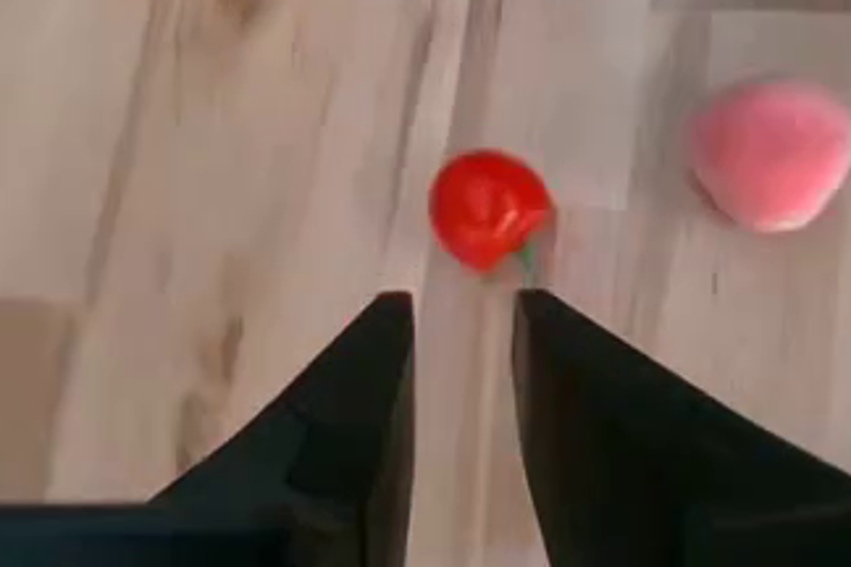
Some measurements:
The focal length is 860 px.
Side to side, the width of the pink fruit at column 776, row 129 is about 1.1 in.
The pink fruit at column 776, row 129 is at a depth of 6.2 in.
